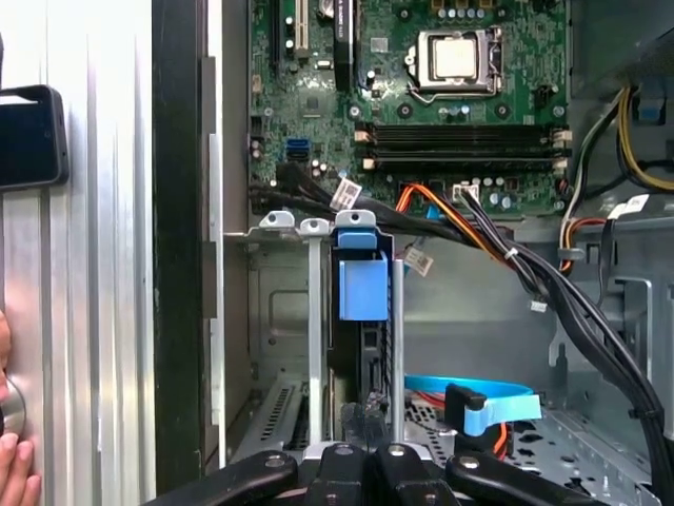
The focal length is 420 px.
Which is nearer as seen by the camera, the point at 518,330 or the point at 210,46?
the point at 210,46

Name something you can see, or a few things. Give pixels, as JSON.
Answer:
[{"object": "blue cable", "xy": [474, 400]}]

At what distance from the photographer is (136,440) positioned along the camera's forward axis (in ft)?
1.13

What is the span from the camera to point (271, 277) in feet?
1.11

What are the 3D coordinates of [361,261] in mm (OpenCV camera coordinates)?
(11, 2, 183)

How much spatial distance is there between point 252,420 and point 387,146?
215mm

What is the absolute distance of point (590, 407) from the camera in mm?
298

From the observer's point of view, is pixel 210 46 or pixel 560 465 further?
pixel 560 465

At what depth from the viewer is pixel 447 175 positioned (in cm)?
31.7

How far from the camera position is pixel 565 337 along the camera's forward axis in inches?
11.03

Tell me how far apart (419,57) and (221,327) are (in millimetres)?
259

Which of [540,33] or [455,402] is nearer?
[455,402]

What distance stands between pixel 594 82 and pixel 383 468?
326mm

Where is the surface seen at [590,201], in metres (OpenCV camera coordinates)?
(0.202, -0.045, 0.330)

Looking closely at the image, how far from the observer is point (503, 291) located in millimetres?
342

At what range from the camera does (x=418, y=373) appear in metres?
0.34

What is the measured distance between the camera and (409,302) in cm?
34.4

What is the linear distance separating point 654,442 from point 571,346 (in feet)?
0.28
